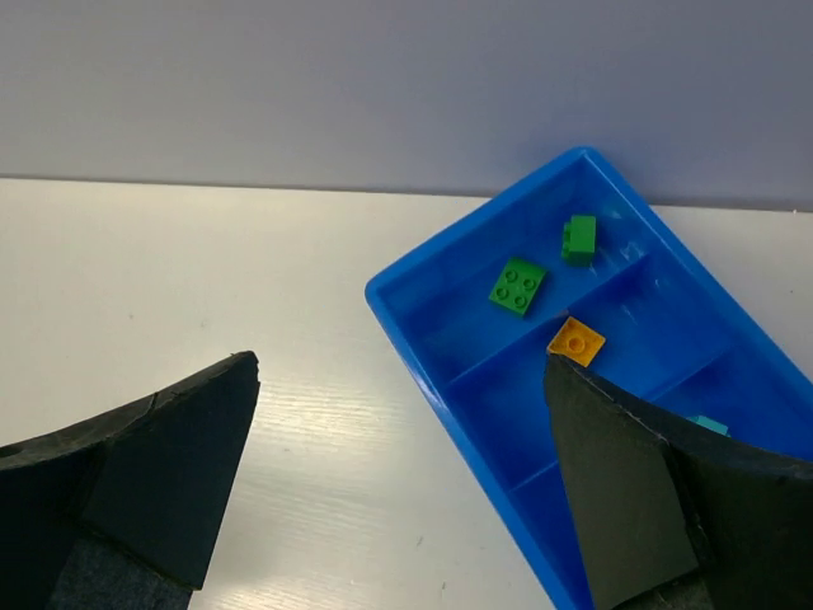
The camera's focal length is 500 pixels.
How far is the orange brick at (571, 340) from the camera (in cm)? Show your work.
Physical span: about 3.3 cm
Edges: (557, 331), (594, 356)
Apparent span = sqrt((594 - 557)^2 + (356 - 331)^2) = 45 px
Distance = focal length * physical span / apparent span = 500 * 3.3 / 45 = 36.7 cm
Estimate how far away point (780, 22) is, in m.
0.255
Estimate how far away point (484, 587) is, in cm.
36.7
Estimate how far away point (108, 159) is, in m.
0.500
